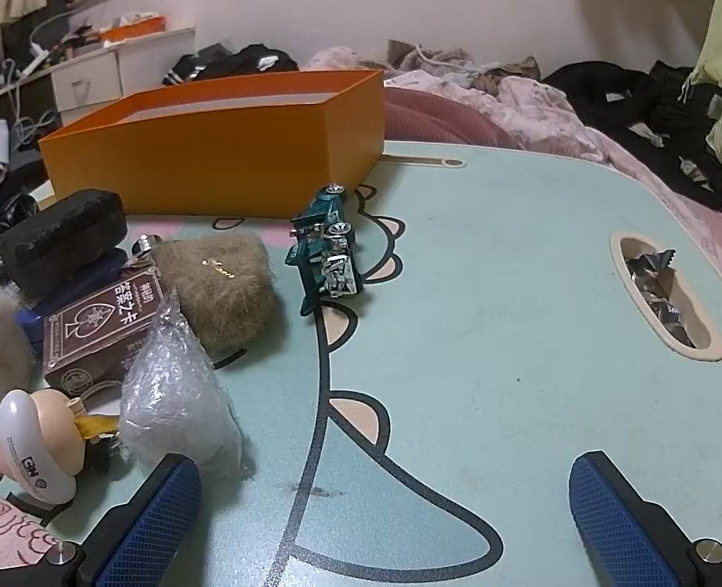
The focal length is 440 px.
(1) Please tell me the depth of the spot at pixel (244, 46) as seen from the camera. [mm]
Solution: about 1346 mm
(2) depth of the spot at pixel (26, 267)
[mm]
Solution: about 150 mm
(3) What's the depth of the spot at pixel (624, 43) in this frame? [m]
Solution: about 0.986 m
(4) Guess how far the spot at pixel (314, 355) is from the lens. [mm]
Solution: about 152 mm
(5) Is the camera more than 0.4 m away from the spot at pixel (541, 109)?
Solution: yes
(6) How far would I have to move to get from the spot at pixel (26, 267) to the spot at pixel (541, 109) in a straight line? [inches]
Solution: about 37.3 in
